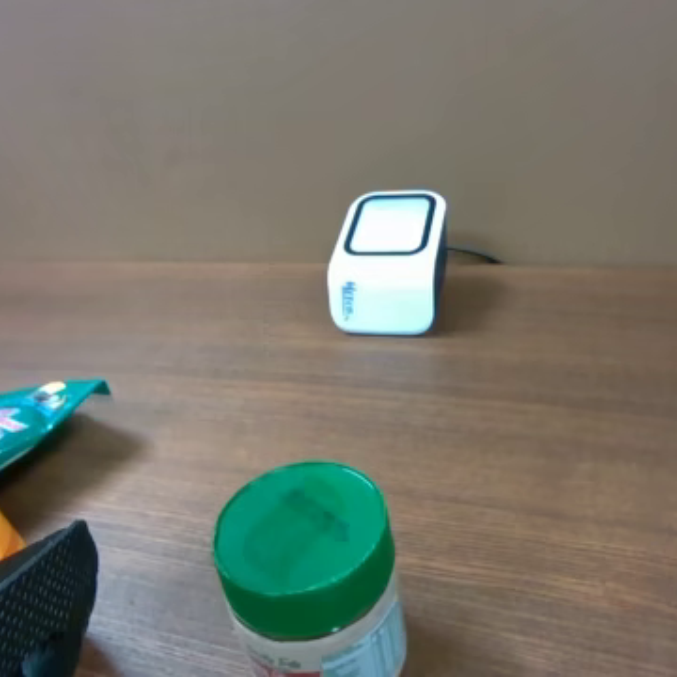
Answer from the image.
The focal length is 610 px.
Question: To push the green packet at (0, 431) toward the jar lid at (305, 544), should I put my hand on the right or left side of the green packet at (0, 431), as seen from the camera?
A: right
B: left
Answer: B

Question: Which would survive longer if the image were gradually cropped from the right: the jar lid at (305, 544) or the green packet at (0, 431)?
A: the green packet
B: the jar lid
Answer: A

